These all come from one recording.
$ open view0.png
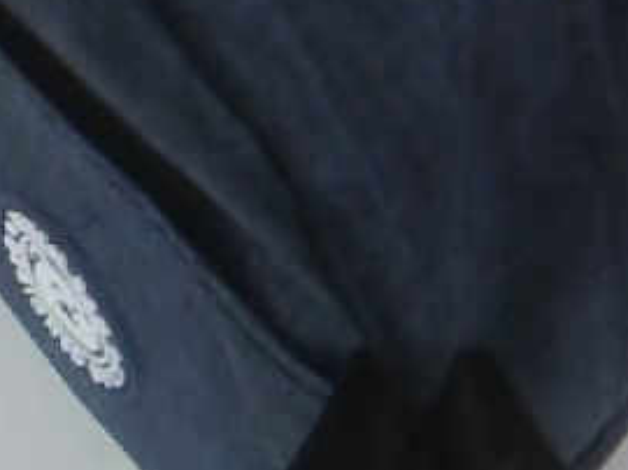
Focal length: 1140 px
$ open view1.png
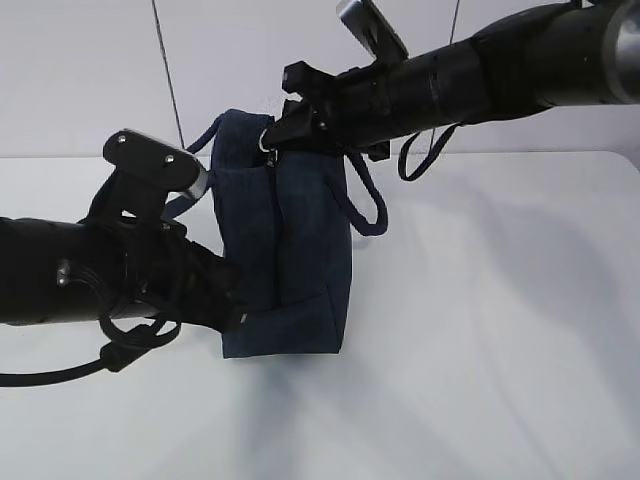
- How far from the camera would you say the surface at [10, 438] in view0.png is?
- Roughly 21.8 centimetres.
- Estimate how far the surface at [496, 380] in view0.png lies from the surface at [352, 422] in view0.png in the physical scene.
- Around 1.6 centimetres.
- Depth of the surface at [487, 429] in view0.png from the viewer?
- The camera is 9.8 centimetres from the surface at [487, 429] in view0.png.
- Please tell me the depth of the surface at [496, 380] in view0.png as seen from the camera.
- Depth: 10.8 centimetres.
